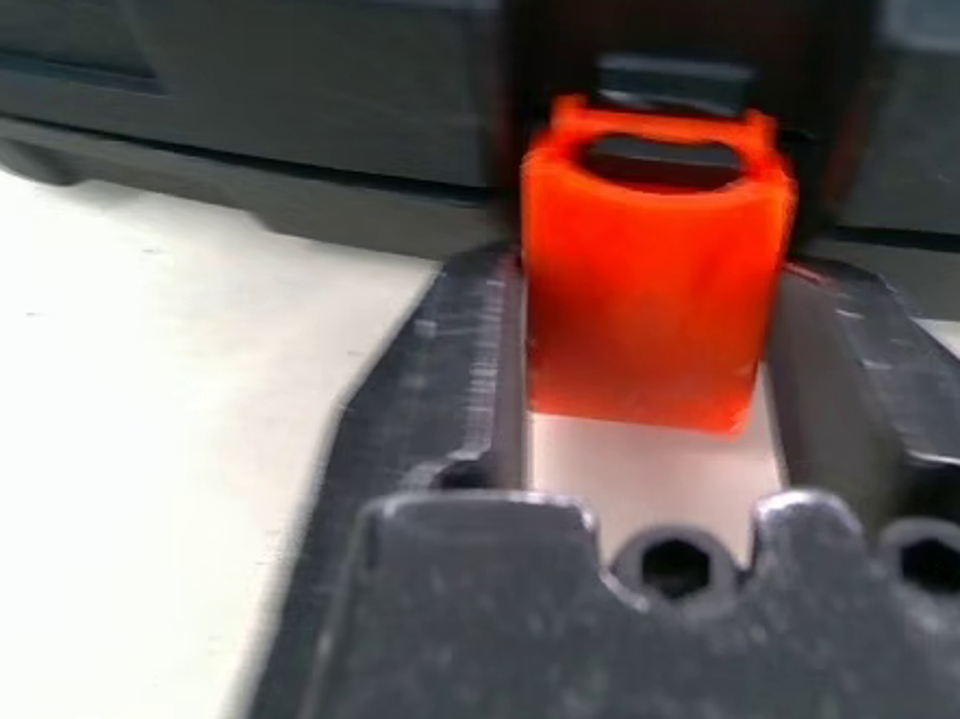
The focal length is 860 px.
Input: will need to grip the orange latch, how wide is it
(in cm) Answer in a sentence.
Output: Edge to edge, the orange latch spans 2.7 cm.
